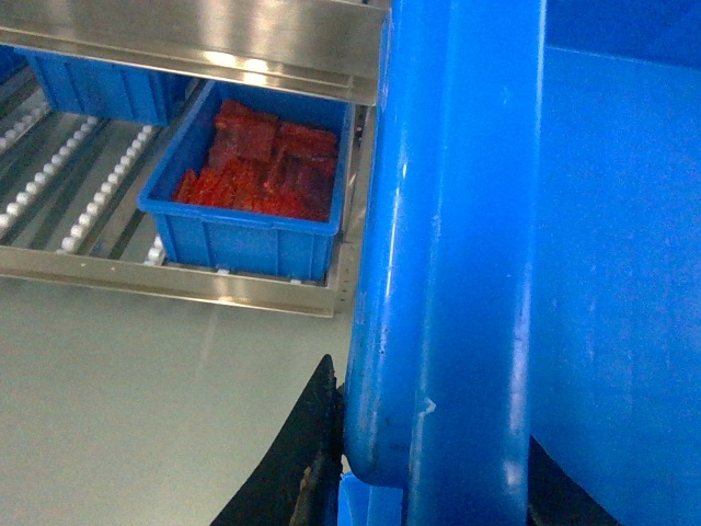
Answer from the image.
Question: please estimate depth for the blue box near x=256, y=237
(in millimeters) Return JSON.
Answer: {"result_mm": 822}

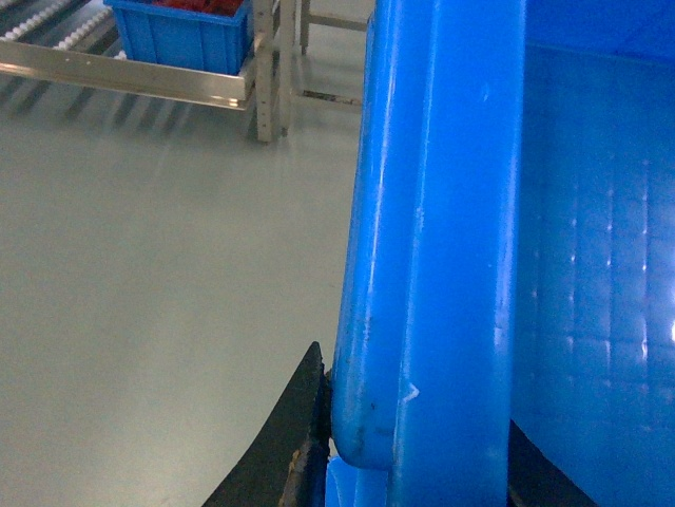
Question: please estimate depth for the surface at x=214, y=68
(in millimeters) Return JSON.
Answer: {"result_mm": 1173}

